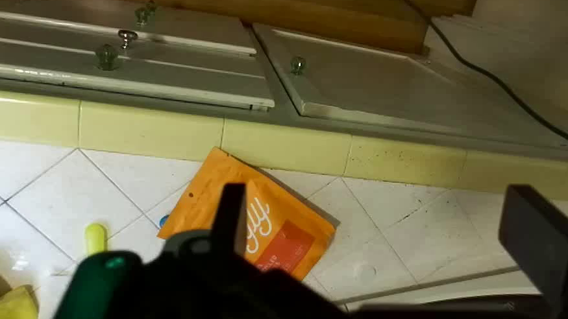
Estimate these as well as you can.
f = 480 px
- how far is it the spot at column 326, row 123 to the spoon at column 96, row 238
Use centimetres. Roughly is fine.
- Roughly 31 centimetres
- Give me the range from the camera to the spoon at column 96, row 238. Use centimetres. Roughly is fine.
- Roughly 57 centimetres
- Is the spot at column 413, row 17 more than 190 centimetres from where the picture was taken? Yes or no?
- No
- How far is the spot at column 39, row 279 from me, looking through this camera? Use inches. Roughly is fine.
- Roughly 23 inches
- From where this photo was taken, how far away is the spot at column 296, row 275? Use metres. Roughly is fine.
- Roughly 0.58 metres
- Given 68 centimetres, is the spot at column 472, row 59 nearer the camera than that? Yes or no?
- No
